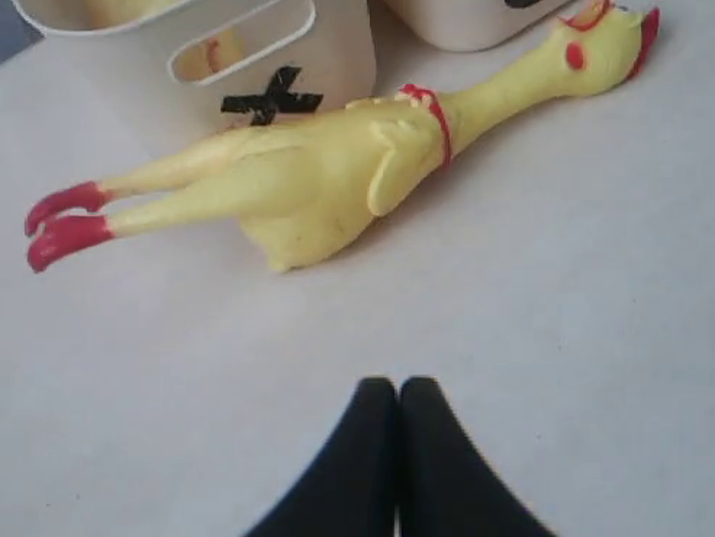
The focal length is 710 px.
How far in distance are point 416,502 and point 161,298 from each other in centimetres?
37.1

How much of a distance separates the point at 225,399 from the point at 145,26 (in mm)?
195

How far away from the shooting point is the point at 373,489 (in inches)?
3.27

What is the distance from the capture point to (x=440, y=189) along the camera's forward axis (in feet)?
1.418

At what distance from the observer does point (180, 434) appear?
0.392 metres

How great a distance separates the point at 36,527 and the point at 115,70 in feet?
0.771

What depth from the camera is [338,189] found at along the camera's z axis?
14.26 inches

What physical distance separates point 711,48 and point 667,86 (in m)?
0.042

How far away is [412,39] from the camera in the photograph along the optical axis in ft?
1.617

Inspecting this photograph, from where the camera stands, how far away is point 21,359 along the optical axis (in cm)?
43.2

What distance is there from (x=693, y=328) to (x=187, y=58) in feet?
0.979

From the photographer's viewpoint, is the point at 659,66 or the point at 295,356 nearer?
the point at 295,356

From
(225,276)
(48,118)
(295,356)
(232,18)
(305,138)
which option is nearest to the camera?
(232,18)

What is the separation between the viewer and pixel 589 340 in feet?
1.223

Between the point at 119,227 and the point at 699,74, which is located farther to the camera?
the point at 699,74

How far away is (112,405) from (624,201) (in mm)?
311

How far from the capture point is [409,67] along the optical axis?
48.1cm

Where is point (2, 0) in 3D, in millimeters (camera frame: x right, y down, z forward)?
(-334, -253, 686)

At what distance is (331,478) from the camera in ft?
0.280

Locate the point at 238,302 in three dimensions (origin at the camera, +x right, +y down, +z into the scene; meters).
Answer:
(-0.069, 0.020, 0.422)

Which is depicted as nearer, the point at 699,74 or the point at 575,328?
the point at 575,328

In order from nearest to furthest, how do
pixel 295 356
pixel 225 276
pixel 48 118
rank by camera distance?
pixel 295 356 → pixel 225 276 → pixel 48 118

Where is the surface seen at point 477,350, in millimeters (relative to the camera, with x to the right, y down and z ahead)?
(64, 44, 381)
